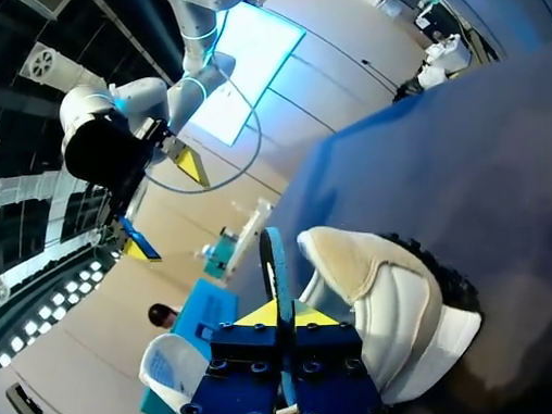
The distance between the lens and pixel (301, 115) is 204 centimetres.
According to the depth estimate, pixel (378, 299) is 9 centimetres from the camera.
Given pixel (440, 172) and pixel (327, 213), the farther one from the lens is pixel (327, 213).
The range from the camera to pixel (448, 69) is 138 centimetres.
